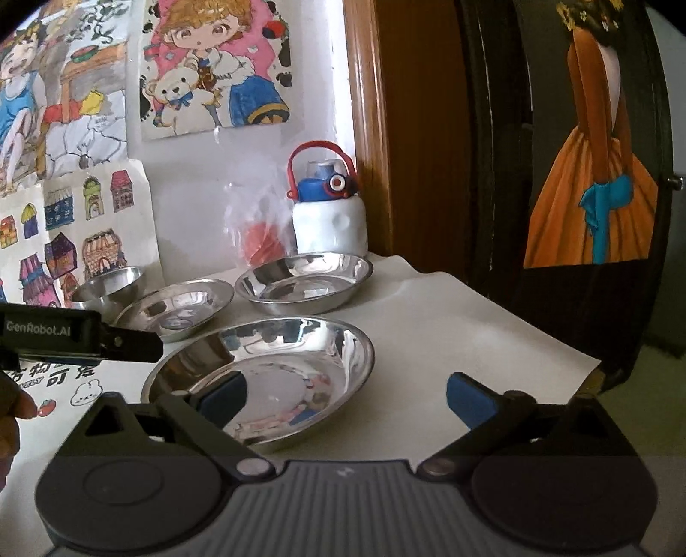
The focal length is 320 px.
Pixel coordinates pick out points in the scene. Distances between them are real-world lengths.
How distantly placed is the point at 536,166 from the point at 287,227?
0.526 metres

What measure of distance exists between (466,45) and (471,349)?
1.884 feet

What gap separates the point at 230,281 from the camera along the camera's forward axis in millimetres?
463

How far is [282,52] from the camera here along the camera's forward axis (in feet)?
1.409

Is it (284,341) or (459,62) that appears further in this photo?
(459,62)

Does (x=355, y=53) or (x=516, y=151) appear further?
(x=516, y=151)

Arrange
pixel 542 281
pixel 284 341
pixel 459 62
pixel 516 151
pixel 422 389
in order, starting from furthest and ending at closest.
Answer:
pixel 542 281
pixel 516 151
pixel 459 62
pixel 284 341
pixel 422 389

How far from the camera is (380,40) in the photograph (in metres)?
0.371

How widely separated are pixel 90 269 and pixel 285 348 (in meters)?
0.388

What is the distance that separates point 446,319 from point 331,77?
488mm

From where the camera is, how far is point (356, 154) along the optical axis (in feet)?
1.642

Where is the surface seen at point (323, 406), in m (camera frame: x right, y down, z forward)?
(-0.016, 0.076, 0.212)

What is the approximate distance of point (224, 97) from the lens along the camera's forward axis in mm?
416

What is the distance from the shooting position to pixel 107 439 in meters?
0.052

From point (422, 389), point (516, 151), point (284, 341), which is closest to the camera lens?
point (422, 389)

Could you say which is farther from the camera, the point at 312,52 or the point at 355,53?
the point at 312,52

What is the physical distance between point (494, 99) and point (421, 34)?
19.5cm

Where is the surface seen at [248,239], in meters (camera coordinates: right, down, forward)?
(-0.151, -0.090, 0.471)

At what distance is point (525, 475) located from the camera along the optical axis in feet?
0.154

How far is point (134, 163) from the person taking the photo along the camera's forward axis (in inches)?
14.77

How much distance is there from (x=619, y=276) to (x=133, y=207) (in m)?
1.197

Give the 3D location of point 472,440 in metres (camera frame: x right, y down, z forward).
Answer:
(0.029, 0.033, 0.065)

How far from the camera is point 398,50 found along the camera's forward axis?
0.390 m
